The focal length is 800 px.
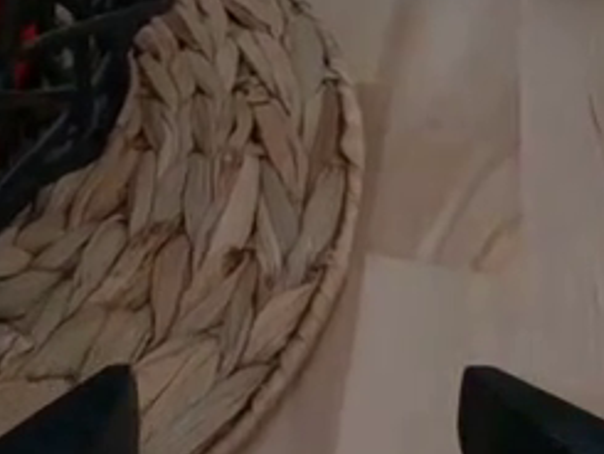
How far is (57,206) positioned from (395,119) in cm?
12.4

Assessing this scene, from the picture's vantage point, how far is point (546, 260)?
0.257 meters

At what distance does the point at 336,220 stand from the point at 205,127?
5.6cm

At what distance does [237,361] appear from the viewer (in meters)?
0.214

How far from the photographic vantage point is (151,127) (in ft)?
0.876

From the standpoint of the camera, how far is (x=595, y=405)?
0.734 feet

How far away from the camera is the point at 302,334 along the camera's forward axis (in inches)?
8.86

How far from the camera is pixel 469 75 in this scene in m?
0.313

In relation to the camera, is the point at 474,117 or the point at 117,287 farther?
the point at 474,117

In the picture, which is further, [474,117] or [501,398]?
[474,117]

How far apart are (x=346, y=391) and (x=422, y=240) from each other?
0.200ft

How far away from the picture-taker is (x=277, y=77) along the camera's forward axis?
11.50 inches

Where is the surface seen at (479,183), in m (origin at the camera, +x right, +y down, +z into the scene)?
(0.059, -0.014, 0.275)

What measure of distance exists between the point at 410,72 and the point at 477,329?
0.116 metres

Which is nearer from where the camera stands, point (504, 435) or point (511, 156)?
point (504, 435)

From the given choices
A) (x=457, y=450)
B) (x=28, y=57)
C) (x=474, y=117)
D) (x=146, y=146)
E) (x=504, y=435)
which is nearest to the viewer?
(x=504, y=435)

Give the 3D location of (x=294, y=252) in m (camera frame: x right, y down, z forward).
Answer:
(-0.003, 0.008, 0.239)

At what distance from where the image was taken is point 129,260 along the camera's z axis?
231 mm

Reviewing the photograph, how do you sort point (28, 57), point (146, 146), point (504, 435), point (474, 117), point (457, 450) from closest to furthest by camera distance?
point (504, 435) → point (28, 57) → point (457, 450) → point (146, 146) → point (474, 117)

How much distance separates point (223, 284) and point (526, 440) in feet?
0.486

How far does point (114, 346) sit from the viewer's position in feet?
0.694

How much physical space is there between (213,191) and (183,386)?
6.9cm

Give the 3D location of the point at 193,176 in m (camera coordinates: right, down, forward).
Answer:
(-0.035, -0.016, 0.255)
